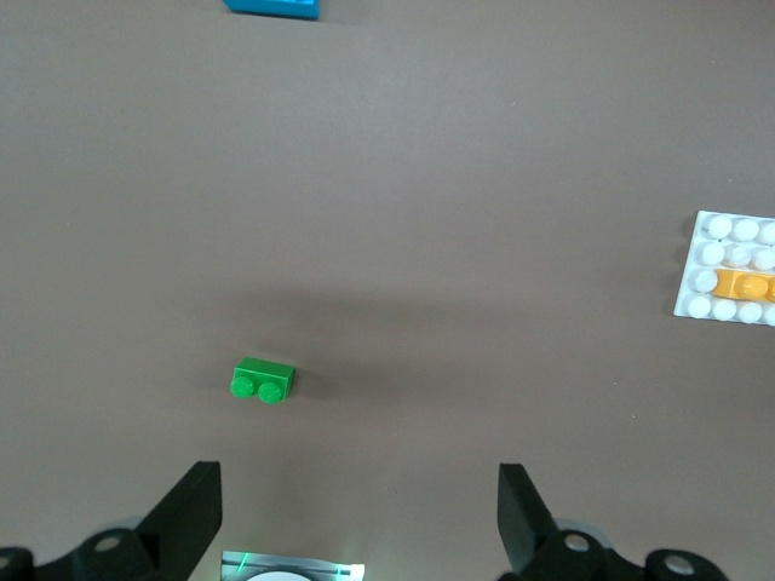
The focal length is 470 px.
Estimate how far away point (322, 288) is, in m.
0.56
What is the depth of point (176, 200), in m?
0.53
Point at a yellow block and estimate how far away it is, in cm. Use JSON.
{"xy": [742, 285], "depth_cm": 54.8}
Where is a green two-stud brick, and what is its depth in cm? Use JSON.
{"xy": [262, 380], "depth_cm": 54.3}
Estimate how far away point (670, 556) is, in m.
0.10
